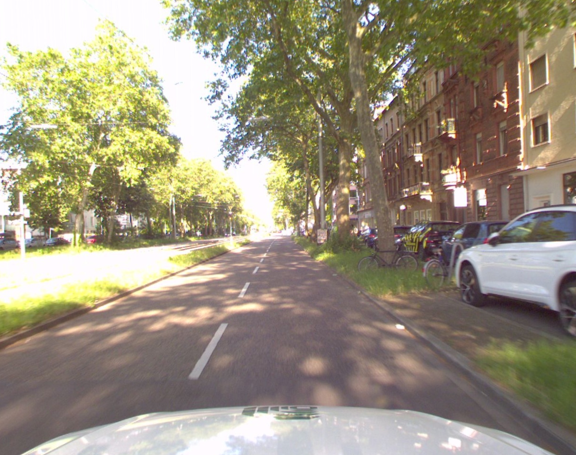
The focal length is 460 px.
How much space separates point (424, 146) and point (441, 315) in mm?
37156

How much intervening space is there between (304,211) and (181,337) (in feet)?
202

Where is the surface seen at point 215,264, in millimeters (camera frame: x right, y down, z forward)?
(-3449, 1738, 21556)

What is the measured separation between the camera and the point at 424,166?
4242 cm

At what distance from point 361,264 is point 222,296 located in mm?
5524

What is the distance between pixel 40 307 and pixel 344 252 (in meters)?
16.0

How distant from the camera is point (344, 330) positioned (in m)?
7.03

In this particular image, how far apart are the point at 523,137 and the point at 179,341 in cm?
2482

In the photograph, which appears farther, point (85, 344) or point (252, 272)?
point (252, 272)

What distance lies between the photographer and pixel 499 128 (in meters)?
28.7

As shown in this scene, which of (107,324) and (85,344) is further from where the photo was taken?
(107,324)

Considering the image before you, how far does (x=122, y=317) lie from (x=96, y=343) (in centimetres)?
210

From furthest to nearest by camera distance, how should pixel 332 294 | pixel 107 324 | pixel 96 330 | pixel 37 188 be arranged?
1. pixel 37 188
2. pixel 332 294
3. pixel 107 324
4. pixel 96 330

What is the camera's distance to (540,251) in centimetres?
621

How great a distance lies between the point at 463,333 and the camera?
6213 millimetres

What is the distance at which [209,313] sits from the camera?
28.0 ft

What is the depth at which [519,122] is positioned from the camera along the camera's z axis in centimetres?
2597

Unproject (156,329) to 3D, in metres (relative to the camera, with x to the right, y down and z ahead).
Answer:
(-2.12, 1.61, 7.29)

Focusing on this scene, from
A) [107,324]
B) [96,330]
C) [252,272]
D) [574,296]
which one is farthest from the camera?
[252,272]

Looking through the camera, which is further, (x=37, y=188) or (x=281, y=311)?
(x=37, y=188)

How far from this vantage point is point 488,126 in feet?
98.1

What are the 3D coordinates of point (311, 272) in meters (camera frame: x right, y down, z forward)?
(0.82, 1.60, 16.43)

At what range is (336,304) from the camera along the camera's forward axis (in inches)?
369
